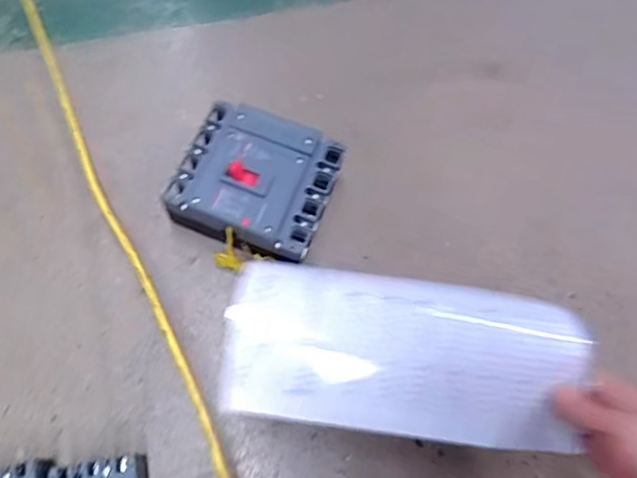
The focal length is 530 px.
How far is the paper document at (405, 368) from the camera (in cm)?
47.3
